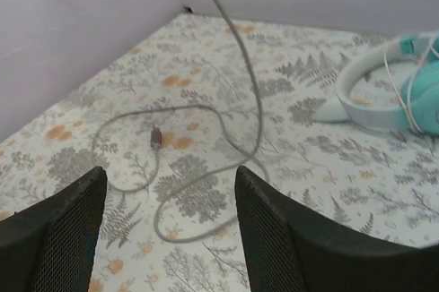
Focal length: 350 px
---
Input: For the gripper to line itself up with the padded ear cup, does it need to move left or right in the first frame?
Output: right
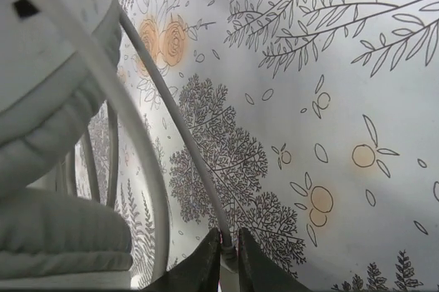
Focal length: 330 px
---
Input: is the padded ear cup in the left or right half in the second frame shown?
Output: left
